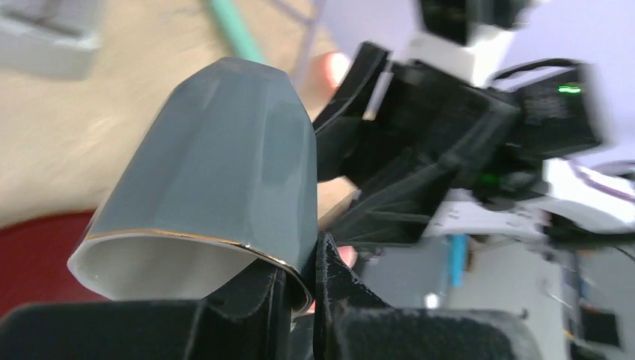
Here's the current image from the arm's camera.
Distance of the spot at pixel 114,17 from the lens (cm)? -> 37.5 cm
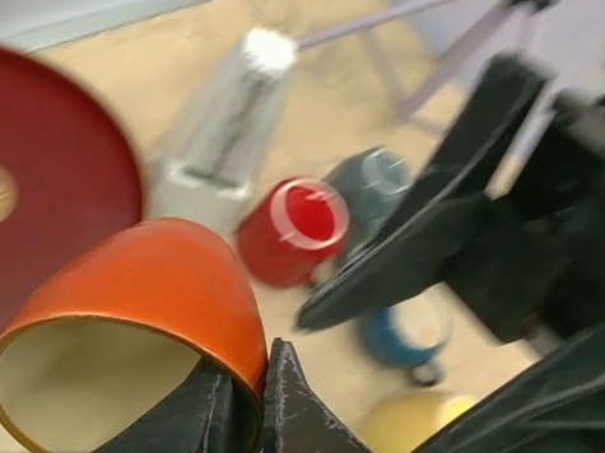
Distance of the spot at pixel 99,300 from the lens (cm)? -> 10.5 cm
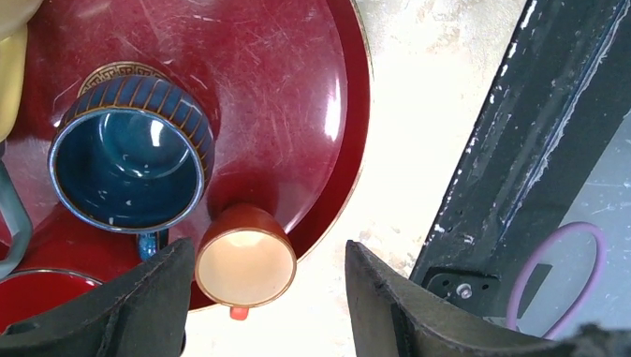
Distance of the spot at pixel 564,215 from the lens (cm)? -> 34.9 cm
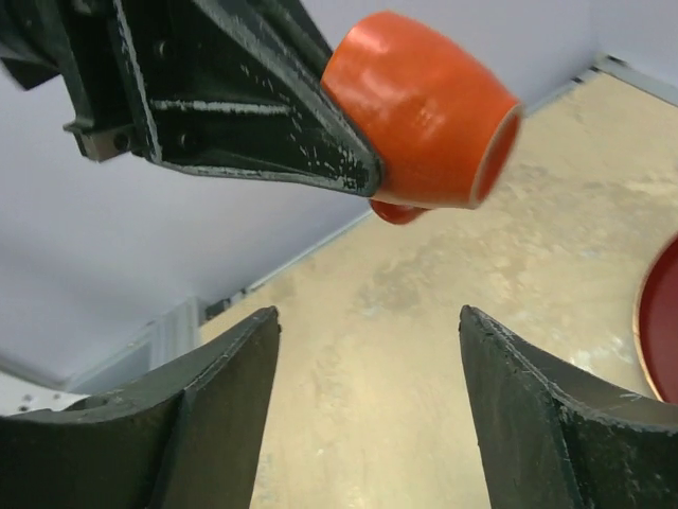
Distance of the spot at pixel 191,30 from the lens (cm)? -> 14.8 cm
